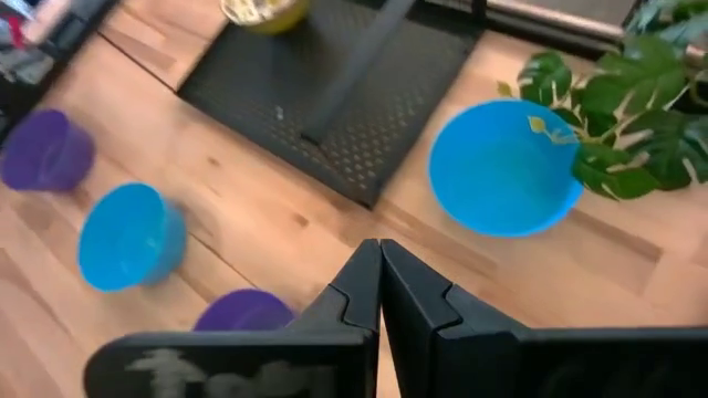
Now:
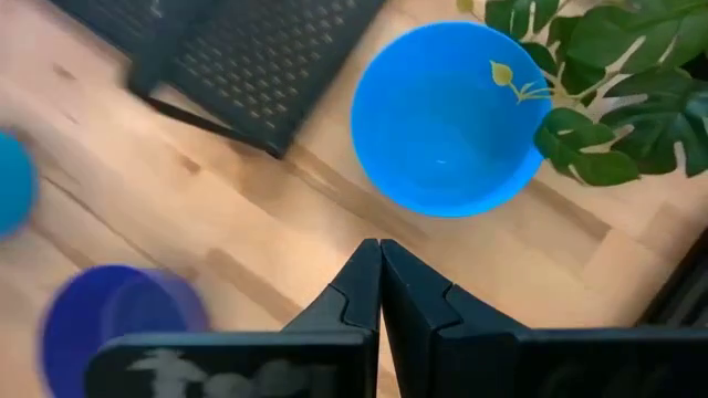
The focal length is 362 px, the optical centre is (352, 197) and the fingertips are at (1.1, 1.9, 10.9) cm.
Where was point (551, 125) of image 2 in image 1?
[581, 156]
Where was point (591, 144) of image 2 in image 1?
[613, 163]
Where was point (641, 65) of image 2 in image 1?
[638, 108]
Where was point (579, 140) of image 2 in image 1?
[604, 163]
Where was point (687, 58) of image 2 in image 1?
[671, 100]
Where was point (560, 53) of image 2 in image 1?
[582, 112]
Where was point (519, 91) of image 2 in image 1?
[551, 134]
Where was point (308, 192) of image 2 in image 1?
[393, 236]
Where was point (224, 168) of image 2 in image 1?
[326, 221]
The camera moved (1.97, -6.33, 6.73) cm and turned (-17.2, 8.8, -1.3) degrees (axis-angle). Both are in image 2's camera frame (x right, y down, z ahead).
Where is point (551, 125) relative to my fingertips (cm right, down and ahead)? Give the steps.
In image 1: (581, 156)
Lens distortion: small
Without the rotation = (581, 156) rotated by (17.2, -8.8, 1.3) degrees = (525, 52)
Disparity in y = 52 - 125 = -73 px
Pixels from centre = 52 - 197 = -145 px
Depth = (focal length · move down - pixels from centre · move ahead) / disparity = (362 · (-6.33) - (-145) · 6.73) / (-73) = (-2291.46 - (-975.85)) / (-73) = -1315.61 / (-73) = 18.0 cm
Right of the camera = (x - centre x) · depth / focal length = (551 - 352) · 18.0 / 362 = 9.9 cm
Down from the camera = (y - centre y) · depth / focal length = (125 - 197) · 18.0 / 362 = -3.6 cm
Offset = (right, down, depth) - fingertips = (9.9, -3.6, 18.0) - (1.1, 1.9, 10.9) = (8.8, -5.5, 7.1) cm
Between the fingers? no
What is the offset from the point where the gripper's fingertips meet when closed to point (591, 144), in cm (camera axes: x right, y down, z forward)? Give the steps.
In image 1: (613, 163)
Lens distortion: small
Without the rotation = (613, 163) rotated by (17.2, -8.8, 1.3) degrees = (553, 61)
Disparity in y = 61 - 144 = -83 px
Pixels from centre = 61 - 197 = -136 px
Depth = (focal length · move down - pixels from centre · move ahead) / disparity = (362 · (-6.33) - (-136) · 6.73) / (-83) = (-2291.46 - (-915.28)) / (-83) = -1376.18 / (-83) = 16.6 cm
Right of the camera ≈ 11.1 cm
Down from the camera ≈ -2.5 cm
Offset = (right, down, depth) - fingertips = (11.1, -2.5, 16.6) - (1.1, 1.9, 10.9) = (10.0, -4.4, 5.7) cm
Between the fingers? no
